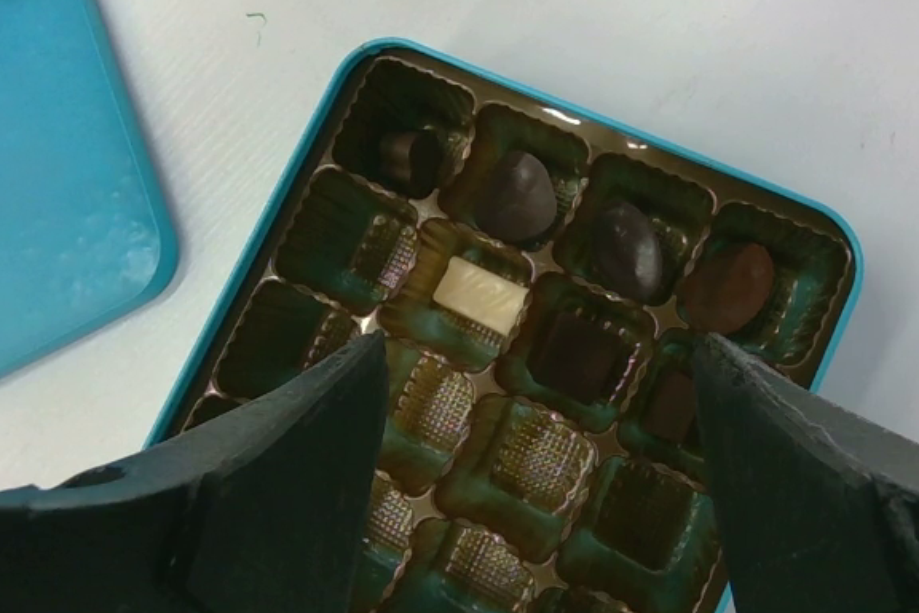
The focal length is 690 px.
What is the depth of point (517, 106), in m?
0.224
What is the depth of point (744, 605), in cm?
11.2
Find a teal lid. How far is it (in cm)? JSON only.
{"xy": [24, 243], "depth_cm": 30.4}
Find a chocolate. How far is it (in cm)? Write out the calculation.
Pixel: (517, 201)
Edge pixels: (503, 240), (538, 159)
Apparent size = sqrt((538 - 503)**2 + (240 - 159)**2) = 88 px
Physical size ~ 3.0 cm
Distance = focal length * physical size / apparent size = 690 * 3.0 / 88 = 23.5 cm
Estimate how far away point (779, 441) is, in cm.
9.3
